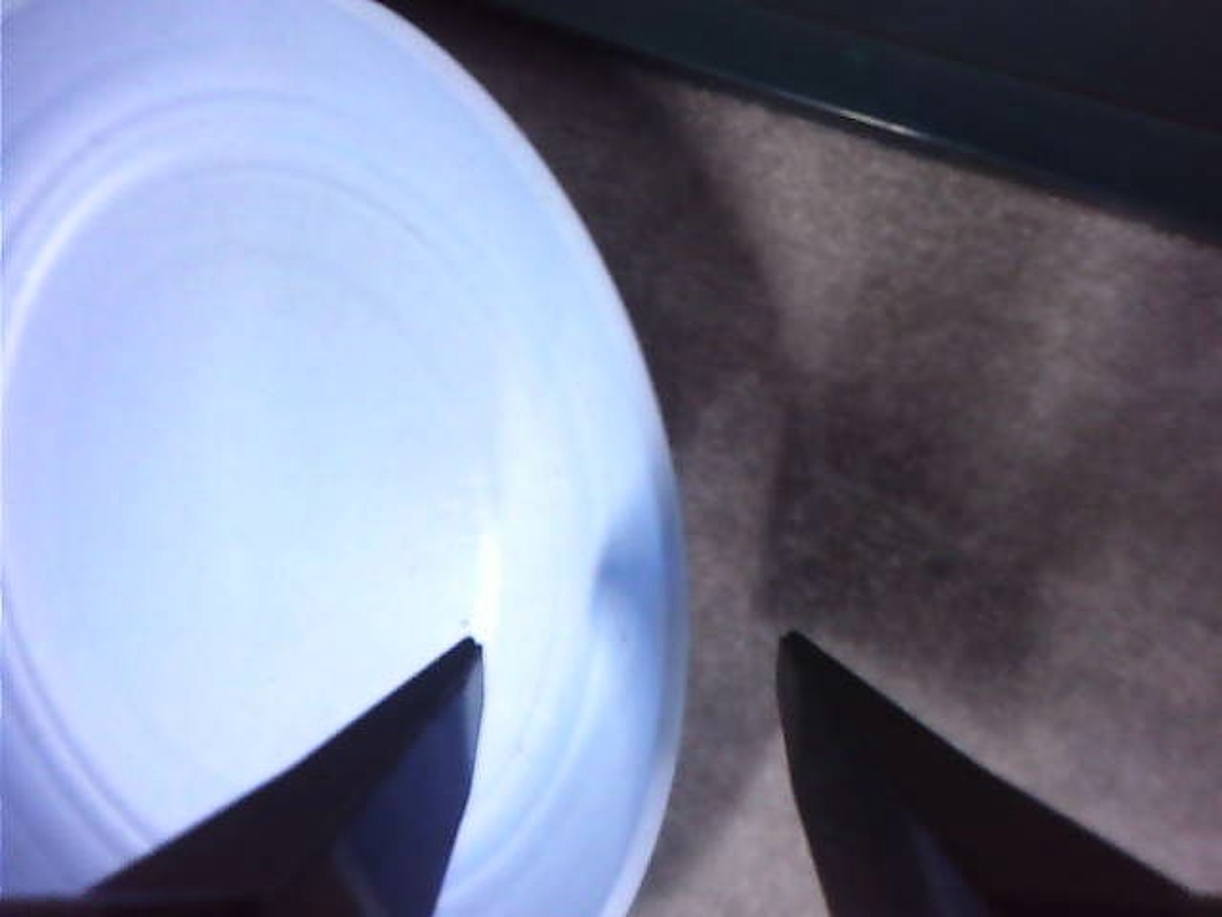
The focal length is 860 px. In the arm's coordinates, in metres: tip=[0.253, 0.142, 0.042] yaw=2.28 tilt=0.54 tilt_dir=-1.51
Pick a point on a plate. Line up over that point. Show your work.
Plate: pixel (247, 421)
Spot straight below the gripper: (638, 658)
Gap right in the image ~ -0.083 m
Gap up in the image ~ 0.032 m
Image right, in the arm's axes = (cos(yaw), sin(yaw)) = (cos(2.28), sin(2.28)) = (-0.651, 0.759)
Image up, in the arm's axes = (-sin(yaw), cos(yaw)) = (-0.759, -0.651)
Move = gap right * image right + gap up * image up = -0.083 * (-0.651, 0.759) + 0.032 * (-0.759, -0.651) = (0.030, -0.084) m
New position = tip + move = (0.253, 0.142) + (0.030, -0.084) = (0.283, 0.058) m
Distance to move = sqrt(0.030**2 + (-0.084)**2) = 0.089 m
Already lined up (within 0.02 m)? 0.089 >= 0.02, so no
